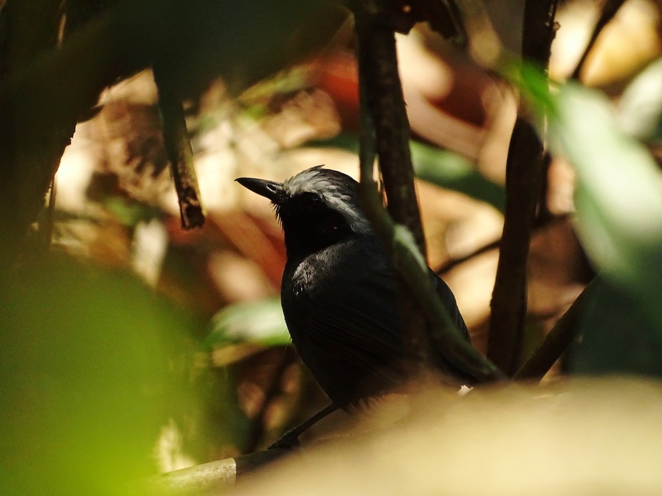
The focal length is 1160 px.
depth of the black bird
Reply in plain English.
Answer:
33.3 cm.
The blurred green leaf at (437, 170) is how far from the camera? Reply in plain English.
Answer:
It's about 40.0 cm away.
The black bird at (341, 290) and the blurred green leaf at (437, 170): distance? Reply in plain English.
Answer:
Straight line: 8.4 cm.
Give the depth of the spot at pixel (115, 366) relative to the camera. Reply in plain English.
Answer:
The camera is 19.2 cm from the spot at pixel (115, 366).
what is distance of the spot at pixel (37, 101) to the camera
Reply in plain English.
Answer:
It's 21.2 cm away.
